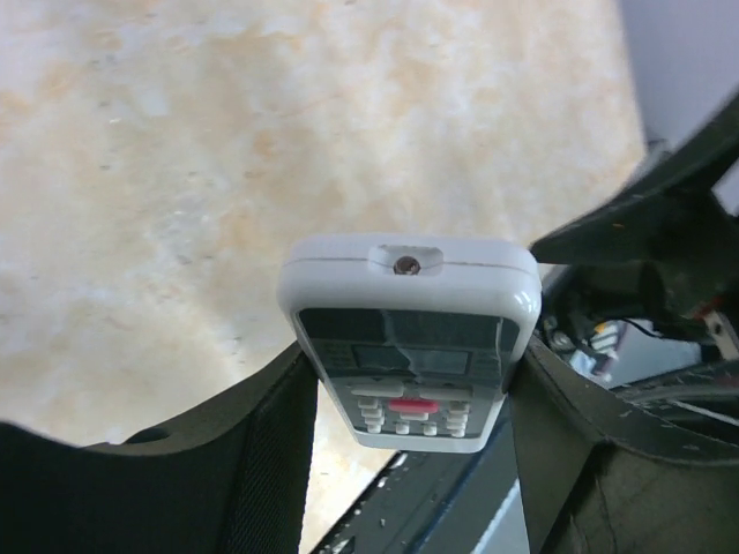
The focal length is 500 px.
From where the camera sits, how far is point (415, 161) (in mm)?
337

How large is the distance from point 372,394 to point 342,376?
0.048 feet

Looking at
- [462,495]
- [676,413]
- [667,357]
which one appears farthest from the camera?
[667,357]

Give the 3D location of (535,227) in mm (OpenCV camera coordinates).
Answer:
(150, -45, 440)

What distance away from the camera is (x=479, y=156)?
1.260 feet

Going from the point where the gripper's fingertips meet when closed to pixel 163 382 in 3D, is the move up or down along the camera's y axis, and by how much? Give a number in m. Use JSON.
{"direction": "down", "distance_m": 0.028}

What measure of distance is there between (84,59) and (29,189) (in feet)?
0.189

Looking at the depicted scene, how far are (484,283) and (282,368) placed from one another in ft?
0.161

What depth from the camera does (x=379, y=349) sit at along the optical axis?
11.4 cm

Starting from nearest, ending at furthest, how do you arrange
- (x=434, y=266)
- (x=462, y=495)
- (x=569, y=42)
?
(x=434, y=266) < (x=462, y=495) < (x=569, y=42)

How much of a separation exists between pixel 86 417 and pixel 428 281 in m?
0.184

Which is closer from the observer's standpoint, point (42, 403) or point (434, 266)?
point (434, 266)

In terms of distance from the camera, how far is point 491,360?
0.113 metres

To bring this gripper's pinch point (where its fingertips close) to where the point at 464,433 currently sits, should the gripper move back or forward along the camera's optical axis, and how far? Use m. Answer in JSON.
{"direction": "forward", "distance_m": 0.020}

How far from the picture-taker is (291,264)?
0.100 meters

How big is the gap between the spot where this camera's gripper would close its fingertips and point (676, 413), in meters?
0.120

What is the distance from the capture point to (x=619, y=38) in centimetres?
56.1

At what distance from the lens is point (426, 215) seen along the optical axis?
0.345m

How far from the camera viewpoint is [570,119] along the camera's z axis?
1.579ft

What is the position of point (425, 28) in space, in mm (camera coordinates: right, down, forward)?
(39, -172, 342)

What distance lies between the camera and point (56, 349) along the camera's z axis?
0.207 m

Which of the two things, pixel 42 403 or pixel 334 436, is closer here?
pixel 42 403

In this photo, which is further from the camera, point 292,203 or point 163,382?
point 292,203

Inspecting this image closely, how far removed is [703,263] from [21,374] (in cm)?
29.4

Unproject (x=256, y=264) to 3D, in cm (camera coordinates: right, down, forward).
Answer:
(-5.7, -0.6, 26.3)

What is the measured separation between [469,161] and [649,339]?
16.00 inches

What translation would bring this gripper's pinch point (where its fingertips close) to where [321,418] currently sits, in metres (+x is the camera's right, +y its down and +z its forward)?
(-0.042, 0.062, 0.143)
